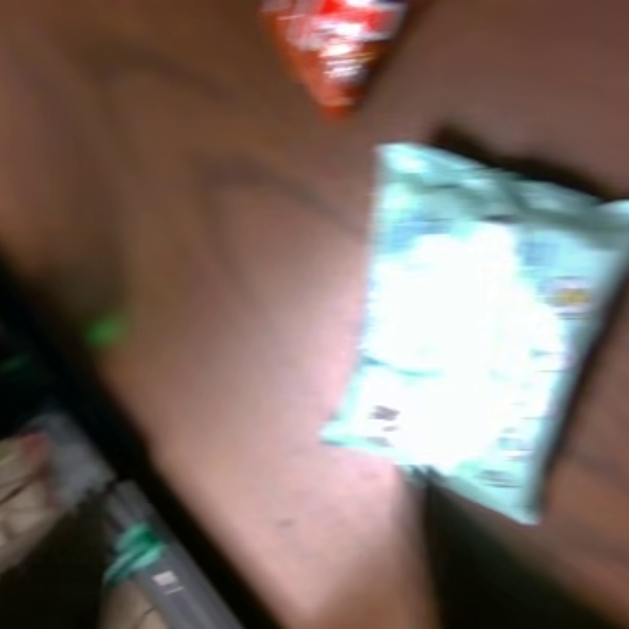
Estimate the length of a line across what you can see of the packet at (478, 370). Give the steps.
Physical size ≈ 11.7 cm
Edges: (452, 486), (524, 179)
Apparent size = √((524 - 452)² + (486 - 179)²) = 315 px
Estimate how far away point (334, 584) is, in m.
0.286
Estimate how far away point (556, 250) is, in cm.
17.2
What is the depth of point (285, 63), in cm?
23.5
